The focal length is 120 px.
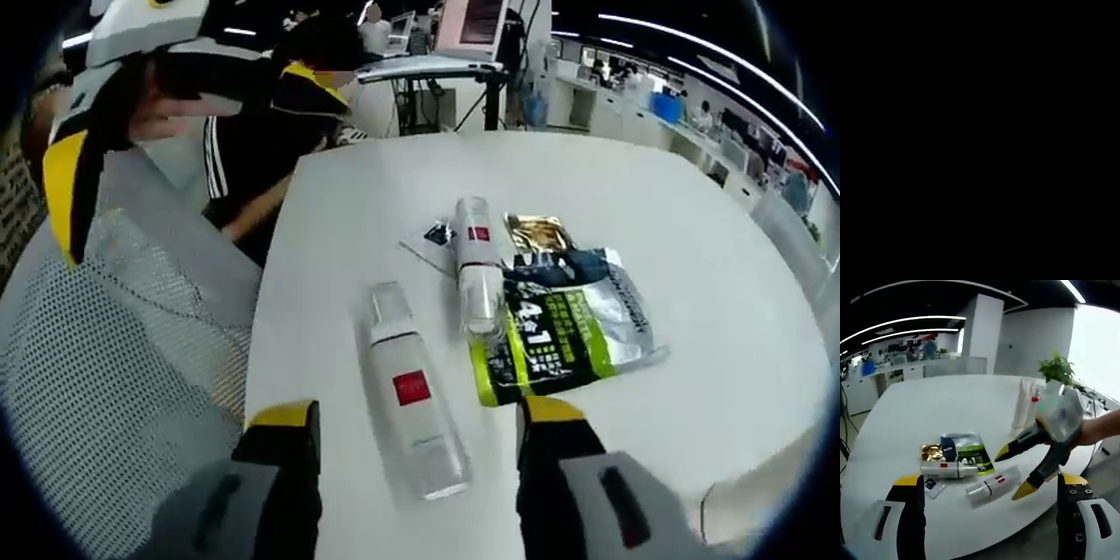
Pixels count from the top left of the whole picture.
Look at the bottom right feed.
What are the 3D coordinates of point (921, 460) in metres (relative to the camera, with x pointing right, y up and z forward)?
(-0.145, -0.099, 0.271)

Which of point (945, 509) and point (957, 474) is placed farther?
point (957, 474)

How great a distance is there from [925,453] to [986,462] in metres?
0.160

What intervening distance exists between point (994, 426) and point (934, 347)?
4013 mm

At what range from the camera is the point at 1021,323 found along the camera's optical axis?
233.4 cm

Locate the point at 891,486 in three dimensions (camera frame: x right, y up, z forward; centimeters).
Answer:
(-20.1, -14.4, 19.2)

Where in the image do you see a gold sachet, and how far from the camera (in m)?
(933, 452), 0.297 m

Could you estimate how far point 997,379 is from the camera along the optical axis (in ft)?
3.503

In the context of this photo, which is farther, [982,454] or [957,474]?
[982,454]

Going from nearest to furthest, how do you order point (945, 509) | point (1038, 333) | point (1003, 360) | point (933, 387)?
point (945, 509)
point (933, 387)
point (1038, 333)
point (1003, 360)

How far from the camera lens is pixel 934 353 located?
10.932 ft

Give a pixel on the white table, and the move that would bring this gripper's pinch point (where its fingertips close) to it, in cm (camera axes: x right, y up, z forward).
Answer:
(911, 414), offset (-29.0, 7.8, 32.9)

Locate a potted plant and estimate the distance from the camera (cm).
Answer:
(1056,370), 81.5 cm

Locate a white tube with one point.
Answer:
(1021, 402)

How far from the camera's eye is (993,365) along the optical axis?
9.430 feet

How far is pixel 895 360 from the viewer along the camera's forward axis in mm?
2469

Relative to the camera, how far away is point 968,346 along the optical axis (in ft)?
7.950

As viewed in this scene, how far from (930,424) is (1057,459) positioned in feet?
1.266

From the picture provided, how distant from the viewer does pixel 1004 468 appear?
274mm

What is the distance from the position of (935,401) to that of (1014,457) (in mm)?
439

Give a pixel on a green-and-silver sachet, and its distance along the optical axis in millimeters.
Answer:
(972,452), 311 millimeters

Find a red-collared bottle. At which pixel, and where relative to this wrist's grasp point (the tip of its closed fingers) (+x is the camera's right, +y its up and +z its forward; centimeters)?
(1037, 397), offset (16.6, 12.5, 21.9)

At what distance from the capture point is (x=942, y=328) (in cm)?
392.4
